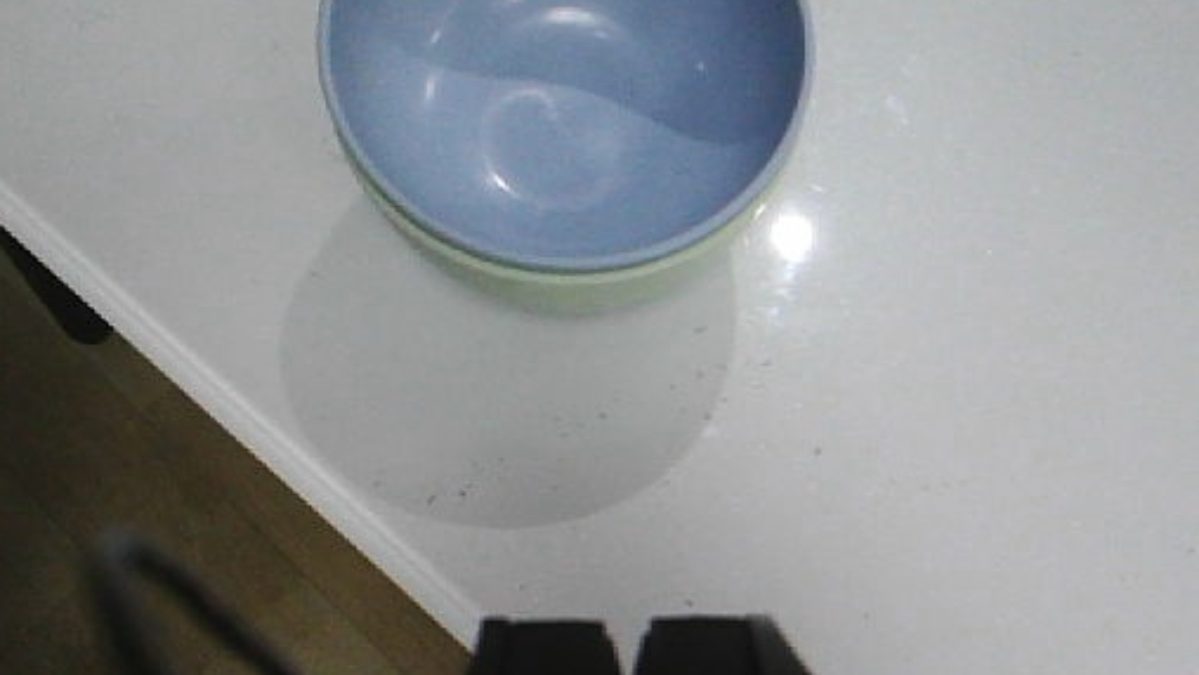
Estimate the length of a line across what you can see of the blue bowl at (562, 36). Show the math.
Actual size ≈ 13.3 cm
Edge pixels: (322, 64), (808, 64)
Size in pixels = 808 − 322 = 486 px
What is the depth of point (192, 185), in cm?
38.2
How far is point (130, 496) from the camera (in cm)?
113.9
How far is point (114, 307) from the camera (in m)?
0.366
